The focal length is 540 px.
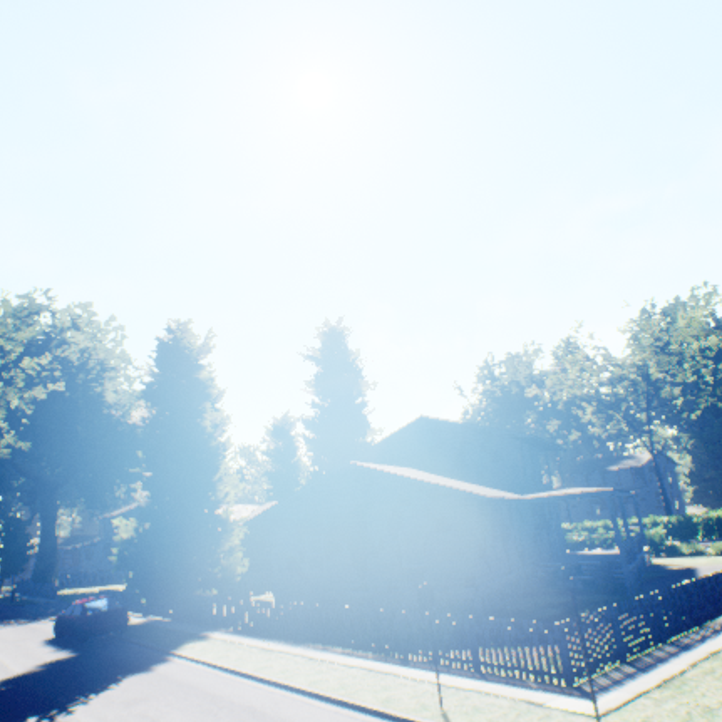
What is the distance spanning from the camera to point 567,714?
10.1 m

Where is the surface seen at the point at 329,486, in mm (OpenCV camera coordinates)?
(-1615, 6212, 25902)

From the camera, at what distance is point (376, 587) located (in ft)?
77.6

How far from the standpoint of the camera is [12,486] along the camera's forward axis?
188 ft

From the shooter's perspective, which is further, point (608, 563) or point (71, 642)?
point (608, 563)

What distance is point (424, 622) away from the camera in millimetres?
15035

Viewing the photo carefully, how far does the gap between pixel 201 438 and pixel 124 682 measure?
14.6 m

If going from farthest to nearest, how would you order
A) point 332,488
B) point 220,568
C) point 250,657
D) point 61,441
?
point 61,441, point 220,568, point 332,488, point 250,657

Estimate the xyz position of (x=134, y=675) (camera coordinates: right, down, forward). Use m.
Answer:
(-6.87, 9.61, 15.98)

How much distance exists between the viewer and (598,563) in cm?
2834

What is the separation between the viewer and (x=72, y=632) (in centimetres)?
2320

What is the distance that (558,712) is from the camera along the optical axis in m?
10.3

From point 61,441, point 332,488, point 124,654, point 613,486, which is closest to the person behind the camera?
point 124,654

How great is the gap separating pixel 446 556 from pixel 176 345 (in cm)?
1772

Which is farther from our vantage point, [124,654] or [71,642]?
[71,642]

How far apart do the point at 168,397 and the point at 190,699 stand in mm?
17800

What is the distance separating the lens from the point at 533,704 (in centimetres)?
1080

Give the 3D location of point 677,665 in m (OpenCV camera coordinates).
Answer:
(7.14, 6.99, 12.68)

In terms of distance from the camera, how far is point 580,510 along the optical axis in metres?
80.9

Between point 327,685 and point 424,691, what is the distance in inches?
97.4

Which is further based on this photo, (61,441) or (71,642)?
(61,441)

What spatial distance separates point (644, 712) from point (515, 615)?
11669 mm

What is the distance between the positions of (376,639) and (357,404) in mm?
38262
